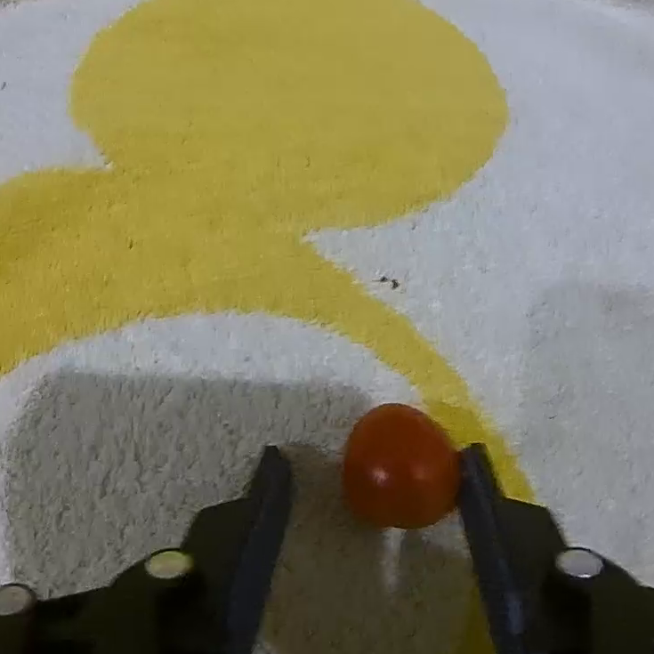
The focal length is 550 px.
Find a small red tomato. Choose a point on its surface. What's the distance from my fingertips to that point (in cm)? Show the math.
Where the fingertips would meet: pixel (372, 460), depth: about 13.1 cm
Small red tomato: pixel (401, 462), depth: about 10.9 cm
Ahead = object depth - fingertip depth = 10.9 - 13.1 = -2.2 cm
Right of the fingertips: about 0.6 cm
Down from the fingertips: about -0.5 cm
Distance = sqrt(ahead^2 + right^2 + down^2) = sqrt((-2.2)^2 + 0.6^2 + (-0.5)^2) = 2.3 cm
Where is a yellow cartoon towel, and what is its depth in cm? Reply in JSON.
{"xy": [114, 221], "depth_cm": 14.0}
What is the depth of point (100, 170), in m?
0.145
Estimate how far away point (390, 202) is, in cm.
15.5
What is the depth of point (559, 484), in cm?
13.2
